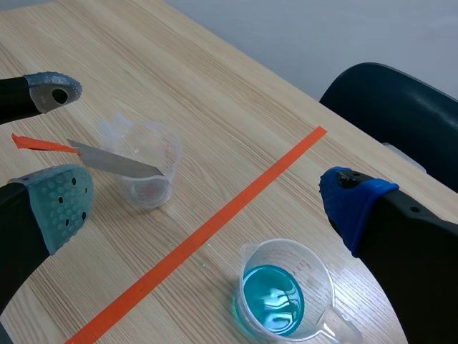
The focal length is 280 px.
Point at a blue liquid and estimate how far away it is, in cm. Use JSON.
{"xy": [274, 297], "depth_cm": 30.3}
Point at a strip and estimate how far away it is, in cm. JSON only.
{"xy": [126, 301], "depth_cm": 31.1}
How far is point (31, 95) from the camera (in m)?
0.150
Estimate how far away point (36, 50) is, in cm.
55.1
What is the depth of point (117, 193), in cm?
39.1
